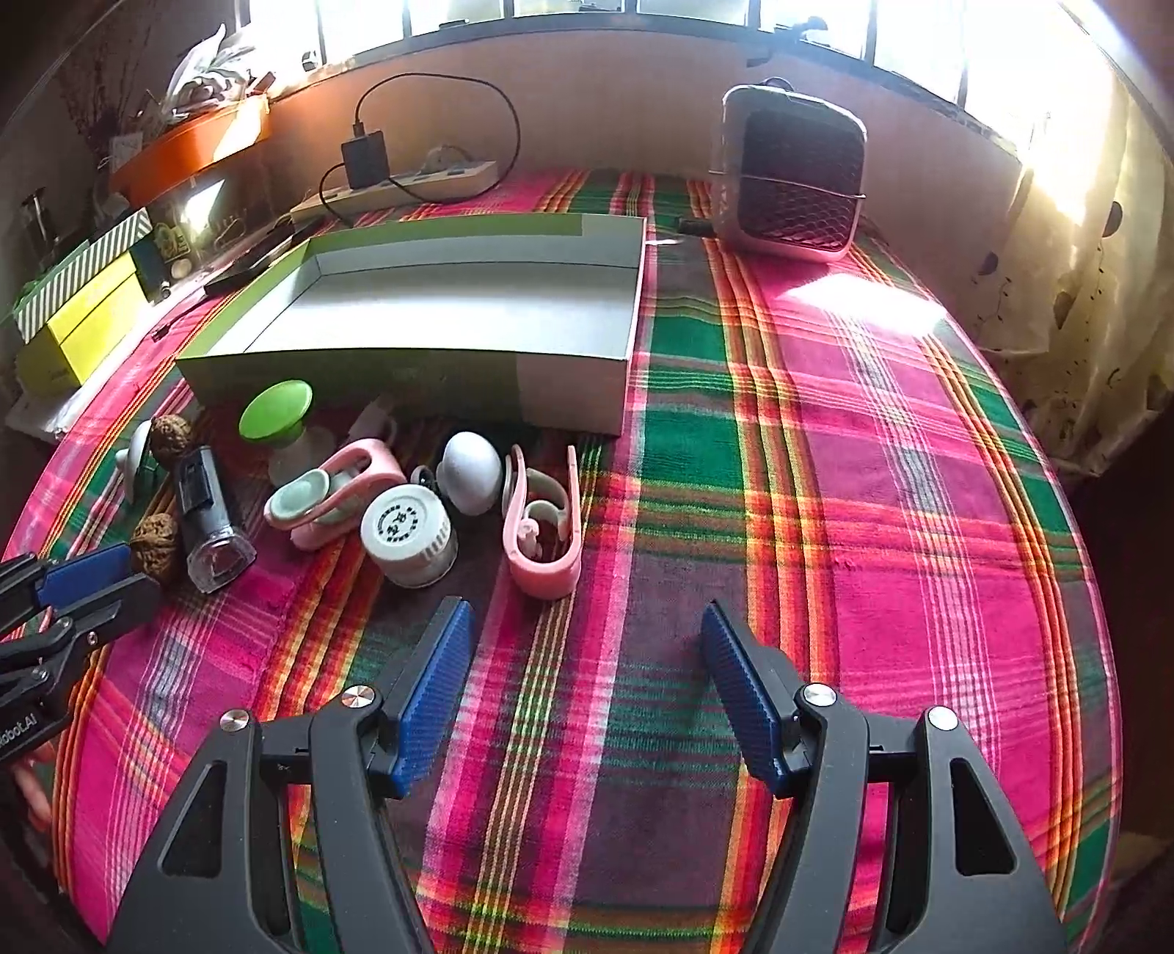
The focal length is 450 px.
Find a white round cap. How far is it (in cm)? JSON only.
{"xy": [408, 529], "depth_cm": 12.2}
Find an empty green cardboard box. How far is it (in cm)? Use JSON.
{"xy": [412, 382], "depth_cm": 15.8}
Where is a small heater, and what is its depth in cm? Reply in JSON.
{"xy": [797, 177], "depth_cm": 22.5}
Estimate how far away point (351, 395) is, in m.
0.168
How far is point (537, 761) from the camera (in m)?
0.101
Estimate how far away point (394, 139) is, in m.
0.420
